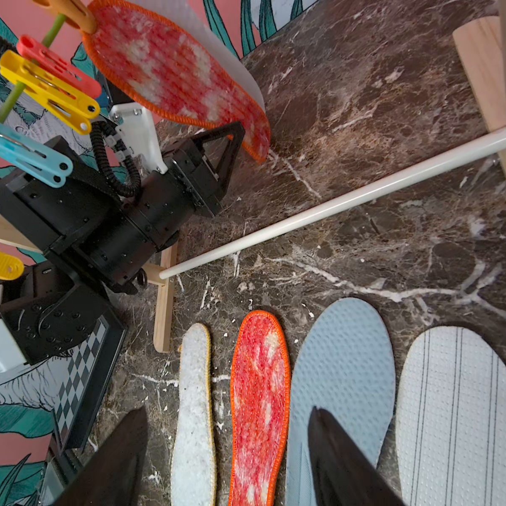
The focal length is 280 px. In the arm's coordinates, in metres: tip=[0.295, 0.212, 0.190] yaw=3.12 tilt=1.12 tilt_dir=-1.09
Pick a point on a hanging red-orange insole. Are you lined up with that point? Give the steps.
Hanging red-orange insole: at (174, 83)
Going straight down, the gripper lands at: (395, 415)
Offset right in the image: about -0.074 m
Offset up in the image: about 0.248 m
Image right, in the arm's axes = (cos(yaw), sin(yaw)) = (cos(3.12), sin(3.12)) = (-1.000, 0.022)
Image up, in the arm's axes = (-sin(yaw), cos(yaw)) = (-0.022, -1.000)
Move = offset right * image right + offset up * image up = -0.074 * (-1.000, 0.022) + 0.248 * (-0.022, -1.000) = (0.069, -0.250) m
Target = tip + move = (0.295, 0.212) + (0.069, -0.250) = (0.364, -0.038) m
Distance to move = sqrt(0.069^2 + (-0.250)^2) = 0.259 m
Lined up (within 0.02 m)? 0.259 >= 0.02, so no
